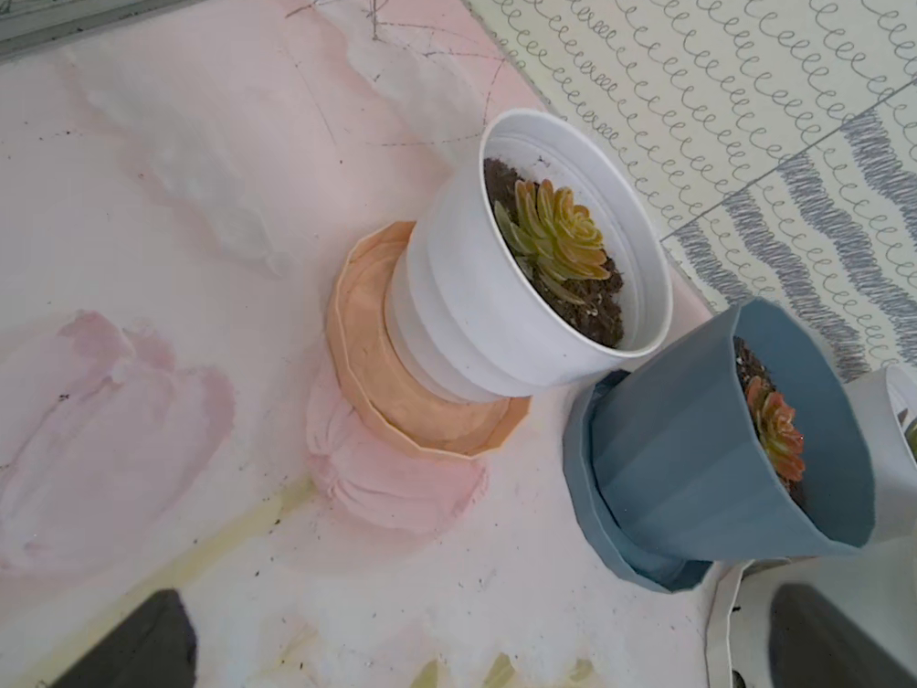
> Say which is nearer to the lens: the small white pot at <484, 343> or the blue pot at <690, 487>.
The small white pot
